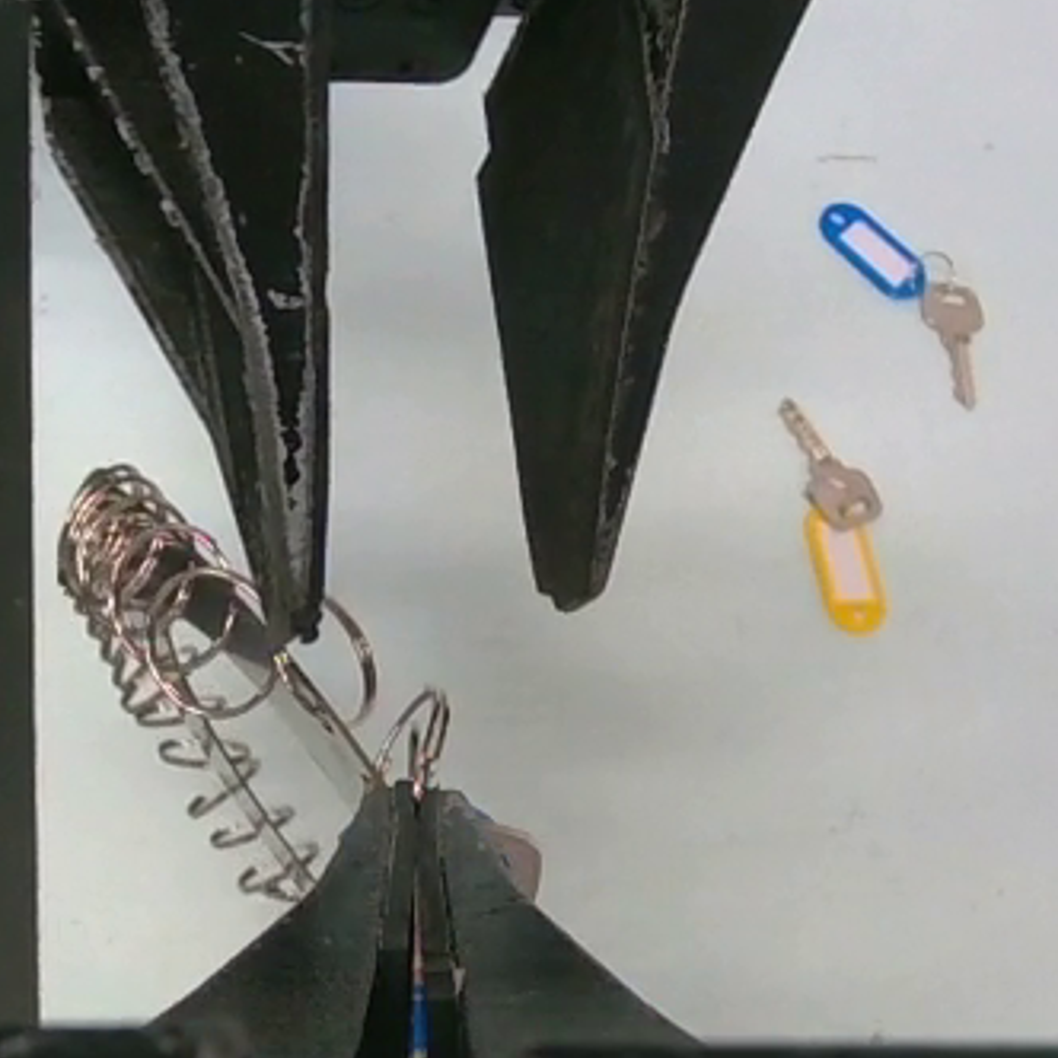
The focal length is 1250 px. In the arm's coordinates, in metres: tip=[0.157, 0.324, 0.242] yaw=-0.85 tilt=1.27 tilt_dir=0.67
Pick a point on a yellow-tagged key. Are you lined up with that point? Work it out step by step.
Yellow-tagged key: at (849, 581)
Going straight down, the gripper lands at: (289, 1019)
Error right in the picture: about 0.186 m
Error up in the picture: about 0.148 m
Picture right, in the arm's axes = (cos(yaw), sin(yaw)) = (cos(-0.85), sin(-0.85)) = (0.660, -0.751)
Picture up, in the arm's axes = (-sin(yaw), cos(yaw)) = (0.751, 0.660)
Move = error right * picture right + error up * picture up = 0.186 * (0.660, -0.751) + 0.148 * (0.751, 0.660) = (0.234, -0.042) m
Target = tip + move = (0.157, 0.324) + (0.234, -0.042) = (0.391, 0.282) m
Length of the move = sqrt(0.234^2 + (-0.042)^2) = 0.238 m
Lined up (within 0.02 m)? 0.238 >= 0.02, so no
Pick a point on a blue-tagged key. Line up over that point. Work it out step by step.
Blue-tagged key: at (893, 266)
Going straight down, the gripper lands at: (289, 1019)
Error right in the picture: about 0.219 m
Error up in the picture: about 0.281 m
Picture right, in the arm's axes = (cos(yaw), sin(yaw)) = (cos(-0.85), sin(-0.85)) = (0.660, -0.751)
Picture up, in the arm's axes = (-sin(yaw), cos(yaw)) = (0.751, 0.660)
Move = error right * picture right + error up * picture up = 0.219 * (0.660, -0.751) + 0.281 * (0.751, 0.660) = (0.356, 0.021) m
Target = tip + move = (0.157, 0.324) + (0.356, 0.021) = (0.513, 0.345) m
Length of the move = sqrt(0.356^2 + 0.021^2) = 0.357 m
Lined up to begin with (within 0.02 m)? 0.357 >= 0.02, so no
